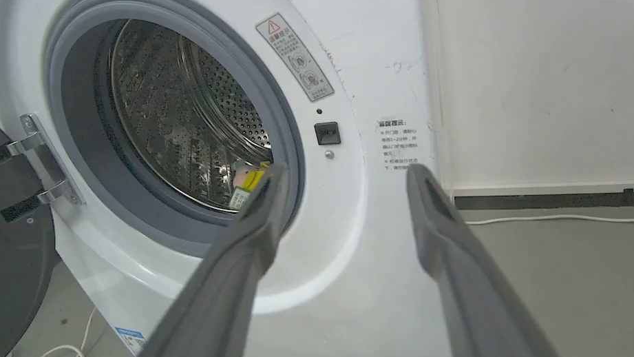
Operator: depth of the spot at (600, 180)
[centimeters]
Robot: 72.3 cm from the camera.
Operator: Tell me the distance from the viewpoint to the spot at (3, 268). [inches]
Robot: That's 17.9 in.
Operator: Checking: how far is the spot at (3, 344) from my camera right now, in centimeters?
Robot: Somewhere near 47.5 cm.
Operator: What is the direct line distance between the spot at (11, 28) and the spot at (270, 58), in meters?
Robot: Looks like 0.328 m.
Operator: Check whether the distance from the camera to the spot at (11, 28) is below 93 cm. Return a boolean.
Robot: true
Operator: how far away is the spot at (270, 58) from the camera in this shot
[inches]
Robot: It's 11.6 in away.
